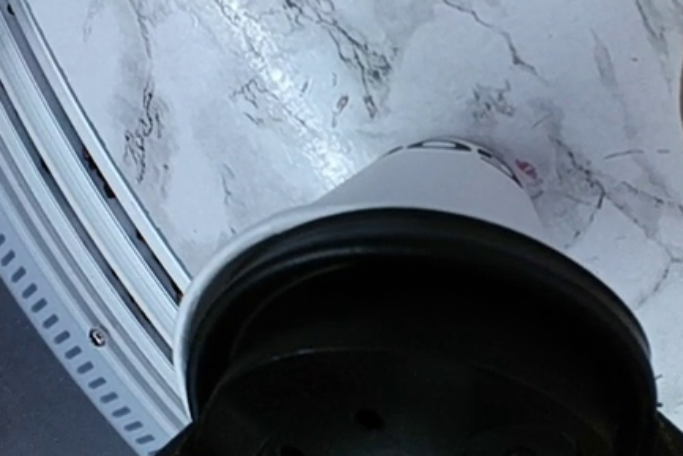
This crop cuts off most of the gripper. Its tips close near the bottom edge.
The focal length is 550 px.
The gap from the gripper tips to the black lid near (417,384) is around 0.037 m.
